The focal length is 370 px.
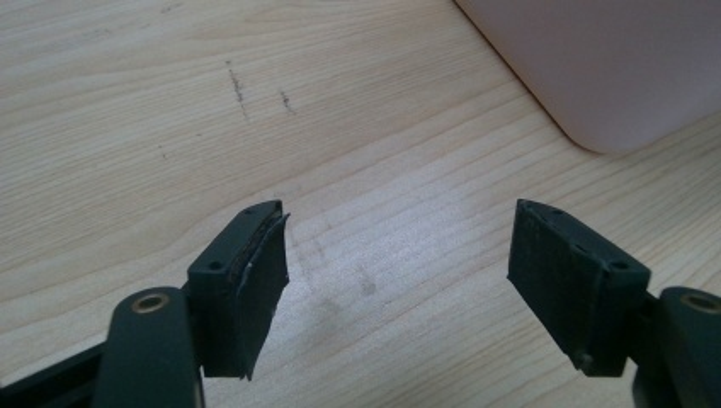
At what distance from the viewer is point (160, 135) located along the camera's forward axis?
0.589ft

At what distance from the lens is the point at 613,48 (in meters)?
0.15

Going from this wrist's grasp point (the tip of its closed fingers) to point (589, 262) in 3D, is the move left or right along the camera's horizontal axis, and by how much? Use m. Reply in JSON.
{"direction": "right", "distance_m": 0.035}

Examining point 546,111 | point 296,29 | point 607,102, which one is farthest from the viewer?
point 296,29

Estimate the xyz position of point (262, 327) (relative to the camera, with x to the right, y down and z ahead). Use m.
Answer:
(-0.022, 0.028, 0.083)

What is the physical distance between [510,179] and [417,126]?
0.05 meters

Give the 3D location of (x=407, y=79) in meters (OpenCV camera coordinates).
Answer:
(0.024, -0.065, 0.190)

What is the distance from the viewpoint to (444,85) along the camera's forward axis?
0.19 m

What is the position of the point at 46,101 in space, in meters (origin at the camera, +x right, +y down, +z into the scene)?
(-0.162, -0.053, 0.189)

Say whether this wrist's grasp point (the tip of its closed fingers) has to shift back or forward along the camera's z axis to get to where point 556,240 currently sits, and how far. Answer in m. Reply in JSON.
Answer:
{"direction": "back", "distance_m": 0.033}

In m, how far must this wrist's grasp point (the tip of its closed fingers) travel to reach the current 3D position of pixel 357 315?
0.05

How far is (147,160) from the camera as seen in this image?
17.4cm

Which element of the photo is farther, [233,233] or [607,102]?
[607,102]

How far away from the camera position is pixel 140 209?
16.4cm

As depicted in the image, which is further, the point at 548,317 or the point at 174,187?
the point at 174,187

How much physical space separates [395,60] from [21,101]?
195 millimetres

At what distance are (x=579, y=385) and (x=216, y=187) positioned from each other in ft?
0.55

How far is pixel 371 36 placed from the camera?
0.20 meters

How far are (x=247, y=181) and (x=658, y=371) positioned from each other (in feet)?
0.50

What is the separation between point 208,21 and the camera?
0.684ft

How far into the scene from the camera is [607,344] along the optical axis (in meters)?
0.07

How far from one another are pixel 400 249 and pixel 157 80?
0.505 ft

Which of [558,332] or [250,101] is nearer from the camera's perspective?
[558,332]

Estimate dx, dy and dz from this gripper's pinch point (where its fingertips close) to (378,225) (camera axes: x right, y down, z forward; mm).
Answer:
(-2, 2, 46)

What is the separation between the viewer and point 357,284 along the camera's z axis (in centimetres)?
15.0

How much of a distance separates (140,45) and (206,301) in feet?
0.64

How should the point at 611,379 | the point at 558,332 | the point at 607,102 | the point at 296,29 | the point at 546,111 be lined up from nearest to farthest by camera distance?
the point at 558,332 < the point at 611,379 < the point at 607,102 < the point at 546,111 < the point at 296,29
